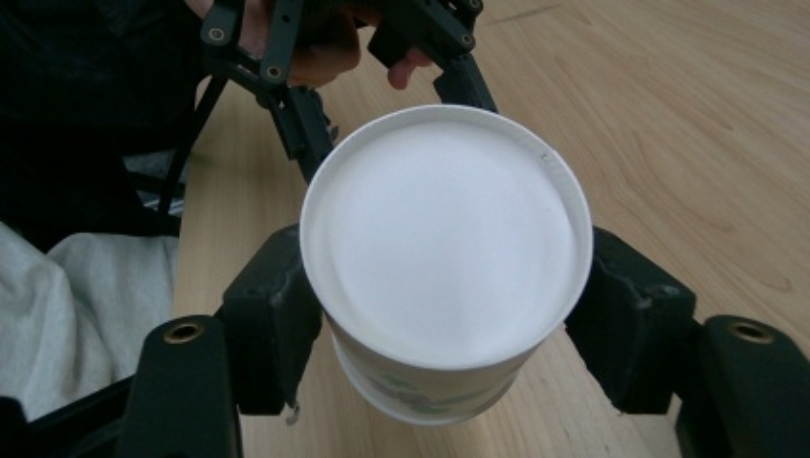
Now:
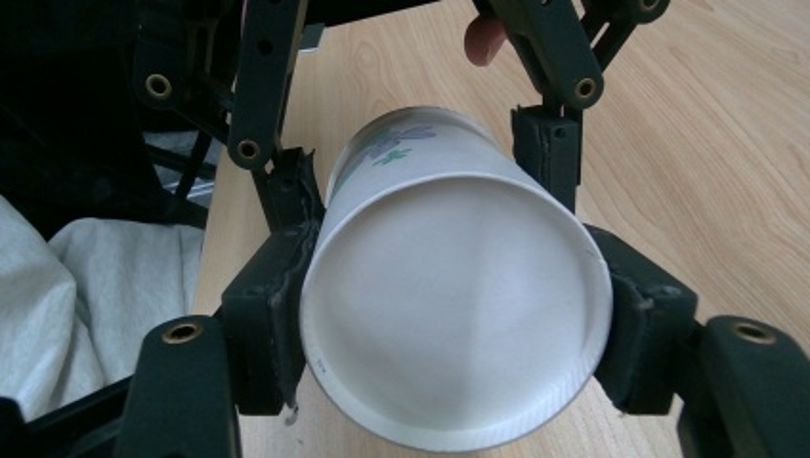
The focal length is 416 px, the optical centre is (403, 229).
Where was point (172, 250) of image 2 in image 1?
[160, 257]
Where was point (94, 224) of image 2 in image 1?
[89, 237]
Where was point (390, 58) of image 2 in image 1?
hidden
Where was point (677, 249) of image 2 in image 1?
hidden
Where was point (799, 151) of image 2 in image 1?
[640, 136]
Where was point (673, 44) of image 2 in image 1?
[558, 54]
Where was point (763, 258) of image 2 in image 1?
[606, 218]
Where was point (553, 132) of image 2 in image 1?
moved
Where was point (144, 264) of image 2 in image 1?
[136, 269]
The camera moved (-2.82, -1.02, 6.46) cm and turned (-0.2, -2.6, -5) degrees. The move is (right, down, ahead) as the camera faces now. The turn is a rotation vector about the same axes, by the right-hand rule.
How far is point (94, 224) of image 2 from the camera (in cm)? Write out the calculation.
Match in image 1: (89, 237)
Lens distortion: small
Corrected for the turn = (89, 237) rotated by (0.2, 2.6, 5) degrees = (118, 210)
Shift in x = 118 − 94 = 24 px
Pixels from centre = 118 − 403 = -285 px
Depth = (focal length × move right − pixels from centre × move ahead) ÷ shift = (416 × (-2.82) − (-285) × 6.46) ÷ 24 = (-1173.12 − (-1841.1)) ÷ 24 = 667.98 ÷ 24 = 27.8 cm
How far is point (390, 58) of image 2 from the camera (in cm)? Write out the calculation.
Match in image 1: hidden, so can't triangulate
Depth ≈ 35.5 cm
